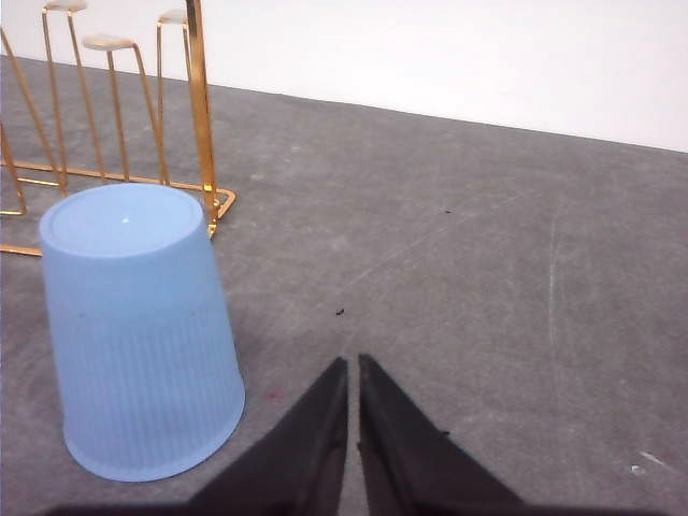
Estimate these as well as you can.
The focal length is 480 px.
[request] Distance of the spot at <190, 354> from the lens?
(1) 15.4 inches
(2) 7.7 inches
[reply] 2
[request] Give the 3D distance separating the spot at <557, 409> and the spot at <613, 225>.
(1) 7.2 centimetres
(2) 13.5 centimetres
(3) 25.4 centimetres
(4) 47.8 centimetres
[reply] 3
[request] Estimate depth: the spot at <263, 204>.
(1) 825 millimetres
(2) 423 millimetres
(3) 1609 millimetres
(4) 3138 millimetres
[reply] 2
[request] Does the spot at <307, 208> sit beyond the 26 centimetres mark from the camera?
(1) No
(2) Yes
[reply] 2
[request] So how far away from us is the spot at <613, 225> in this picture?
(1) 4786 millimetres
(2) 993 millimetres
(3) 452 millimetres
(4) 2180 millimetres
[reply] 3
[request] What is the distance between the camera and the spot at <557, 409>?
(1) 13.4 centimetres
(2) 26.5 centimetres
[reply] 2
